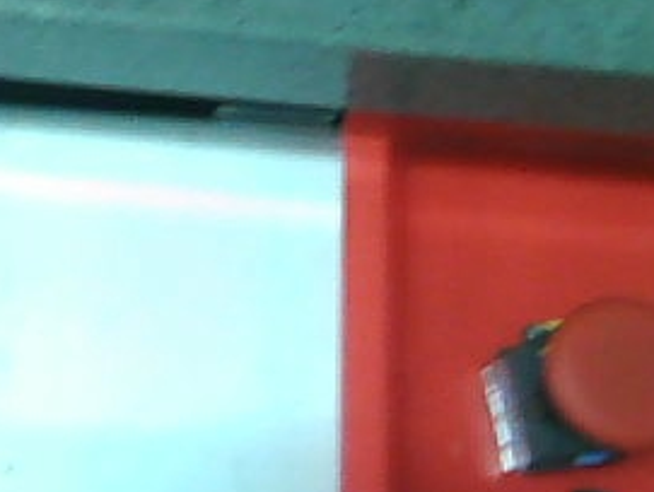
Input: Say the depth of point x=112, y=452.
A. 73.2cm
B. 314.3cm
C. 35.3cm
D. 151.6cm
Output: C. 35.3cm
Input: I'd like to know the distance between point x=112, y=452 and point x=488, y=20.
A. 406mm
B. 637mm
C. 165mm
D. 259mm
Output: C. 165mm
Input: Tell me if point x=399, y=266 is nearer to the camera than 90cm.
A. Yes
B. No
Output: A. Yes
